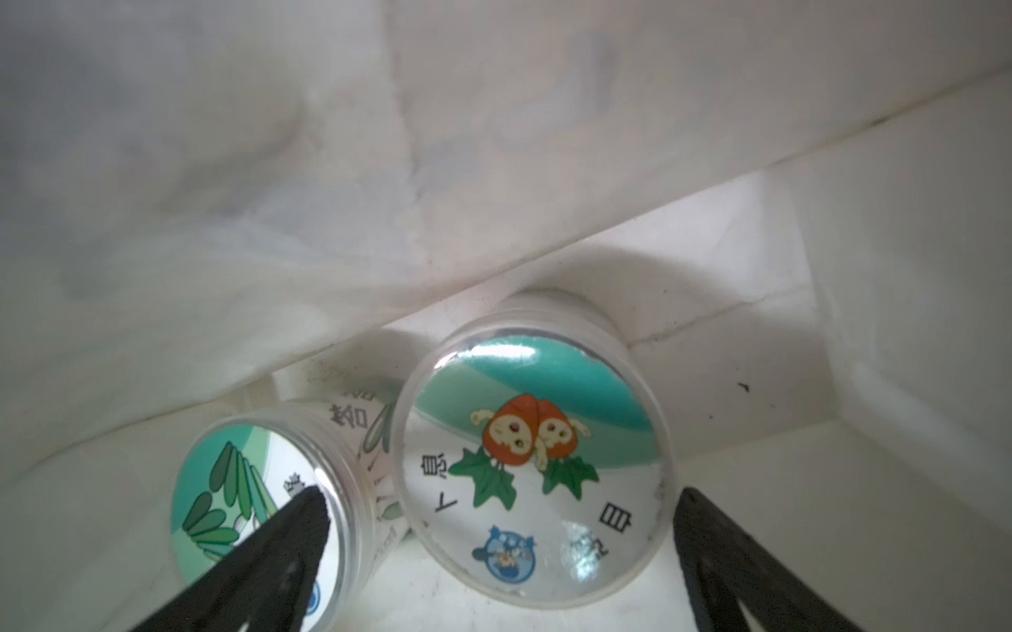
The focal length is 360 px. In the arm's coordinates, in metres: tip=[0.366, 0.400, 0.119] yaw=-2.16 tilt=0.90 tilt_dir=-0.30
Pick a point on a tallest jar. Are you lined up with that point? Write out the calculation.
Tallest jar: pixel (535, 466)
Where the gripper would land, going straight down: (518, 510)
Error right in the image ≈ 0.007 m
Error up in the image ≈ 0.012 m
Image right, in the arm's axes = (cos(yaw), sin(yaw)) = (cos(-2.16), sin(-2.16)) = (-0.556, -0.831)
Image up, in the arm's axes = (-sin(yaw), cos(yaw)) = (0.831, -0.556)
Move = error right × image right + error up × image up = 0.007 × (-0.556, -0.831) + 0.012 × (0.831, -0.556) = (0.006, -0.012) m
Goal = tip + move = (0.366, 0.400) + (0.006, -0.012) = (0.372, 0.388) m
Distance to move = √(0.006² + (-0.012)²) = 0.013 m
Lined up (within 0.02 m)? 0.013 < 0.02, so yes
